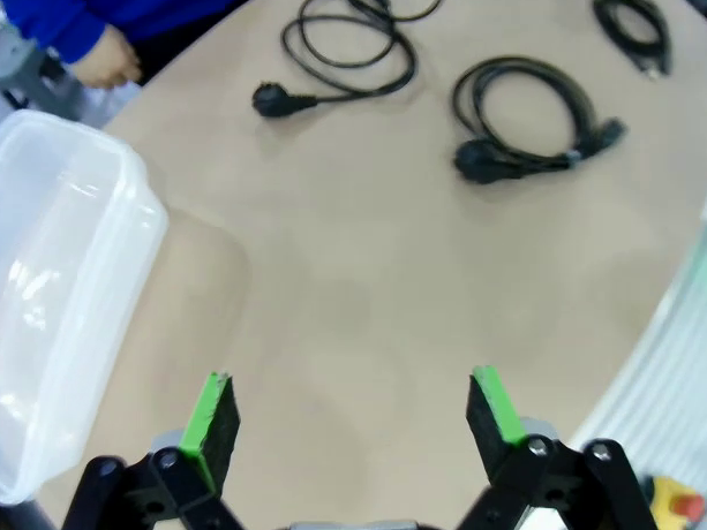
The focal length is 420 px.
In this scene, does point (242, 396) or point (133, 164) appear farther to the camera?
point (242, 396)

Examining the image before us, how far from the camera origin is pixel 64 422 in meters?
0.27

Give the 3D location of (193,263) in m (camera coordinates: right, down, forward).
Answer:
(-0.152, -0.002, 0.377)

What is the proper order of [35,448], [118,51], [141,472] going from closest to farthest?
[141,472], [35,448], [118,51]

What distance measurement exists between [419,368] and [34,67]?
1.70m

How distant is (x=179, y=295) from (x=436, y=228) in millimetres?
248

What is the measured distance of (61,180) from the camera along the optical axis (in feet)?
1.24

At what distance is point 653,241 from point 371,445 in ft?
1.18

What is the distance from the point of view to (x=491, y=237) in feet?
1.23

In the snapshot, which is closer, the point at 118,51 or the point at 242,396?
the point at 242,396

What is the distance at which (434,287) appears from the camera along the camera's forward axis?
0.37m

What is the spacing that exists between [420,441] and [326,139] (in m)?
0.30

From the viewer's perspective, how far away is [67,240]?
376 millimetres

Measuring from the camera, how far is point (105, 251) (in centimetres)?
26.7

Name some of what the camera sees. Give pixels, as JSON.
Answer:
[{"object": "clear plastic box", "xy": [54, 287]}]

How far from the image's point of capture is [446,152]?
0.39 m

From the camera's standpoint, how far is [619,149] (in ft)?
1.29

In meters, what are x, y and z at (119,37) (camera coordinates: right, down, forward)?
(-0.329, -0.323, 0.463)
